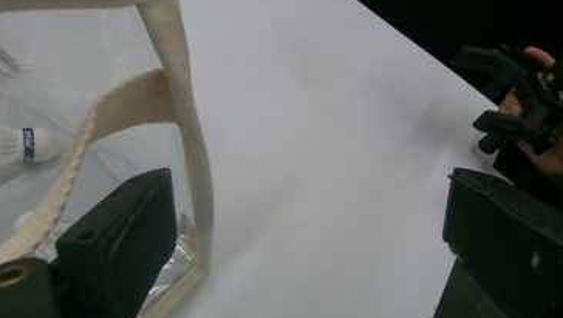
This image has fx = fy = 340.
Prompt: Under 1 inch from the camera, the spot at (102, 266)? Format: JSON
Response: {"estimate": false}

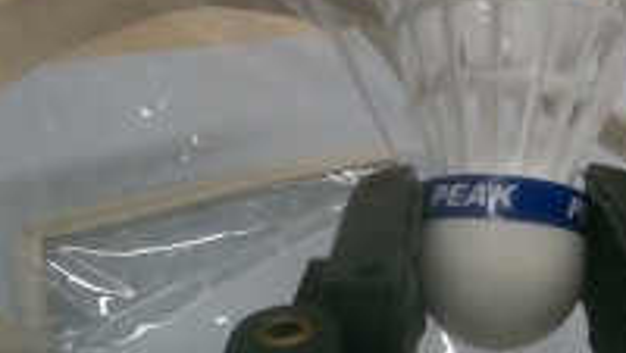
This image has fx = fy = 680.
Prompt: Under 8 inches from the camera, the spot at (23, 148)? Format: JSON
Response: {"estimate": false}

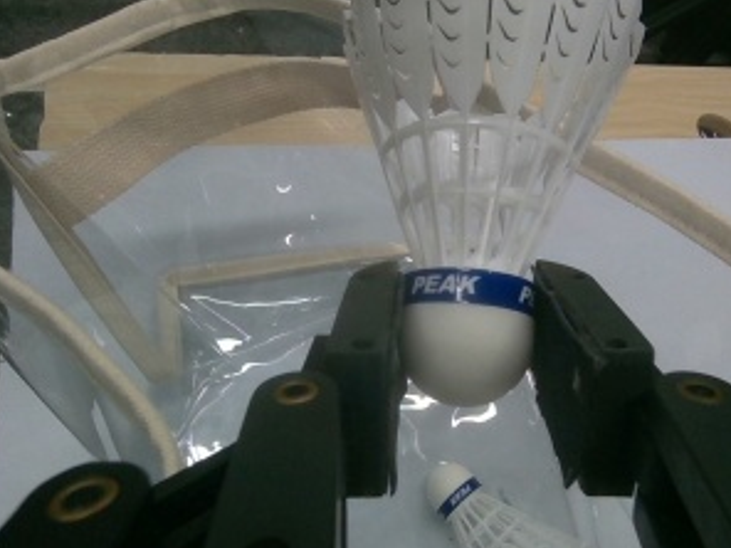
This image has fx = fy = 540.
Prompt: Under 10 inches from the camera, the cream handles at pixel (102, 161)? Format: JSON
Response: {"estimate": true}

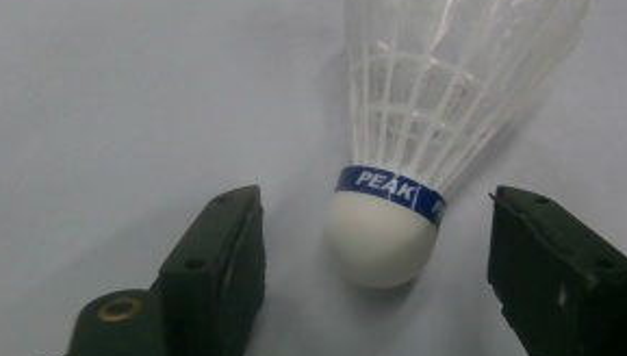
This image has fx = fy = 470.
Prompt: Under 7.5 inches from the camera, the white feathered shuttlecock at pixel (415, 116)? Format: JSON
Response: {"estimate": true}

